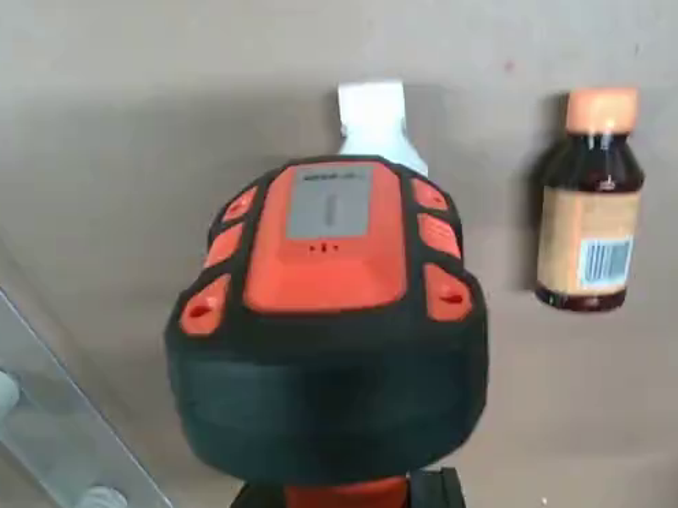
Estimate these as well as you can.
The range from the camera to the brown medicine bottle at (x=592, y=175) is 23 cm.
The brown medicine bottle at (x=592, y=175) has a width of 4 cm.
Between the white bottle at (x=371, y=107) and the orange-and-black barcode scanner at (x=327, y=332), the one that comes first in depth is the orange-and-black barcode scanner.
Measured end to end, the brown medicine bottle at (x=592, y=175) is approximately 10 cm.
